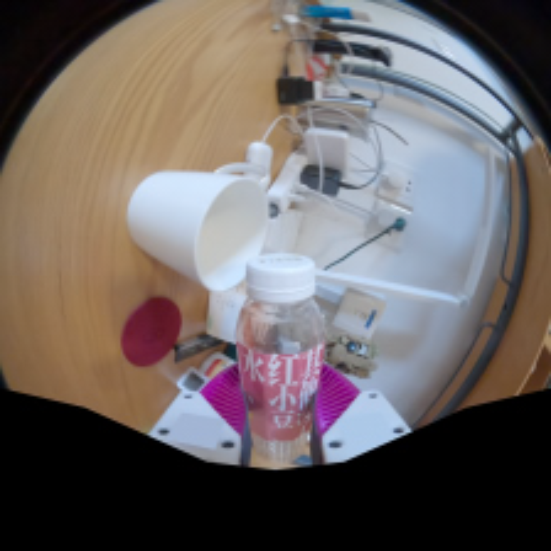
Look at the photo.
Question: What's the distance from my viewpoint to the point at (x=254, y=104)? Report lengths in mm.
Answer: 200

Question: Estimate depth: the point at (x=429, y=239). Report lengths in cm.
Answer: 35.0

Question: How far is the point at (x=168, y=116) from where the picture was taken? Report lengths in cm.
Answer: 12.0

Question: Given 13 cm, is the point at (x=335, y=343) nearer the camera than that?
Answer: no

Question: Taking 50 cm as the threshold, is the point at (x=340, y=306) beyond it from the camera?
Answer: no

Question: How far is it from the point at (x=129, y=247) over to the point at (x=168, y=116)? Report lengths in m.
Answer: 0.112

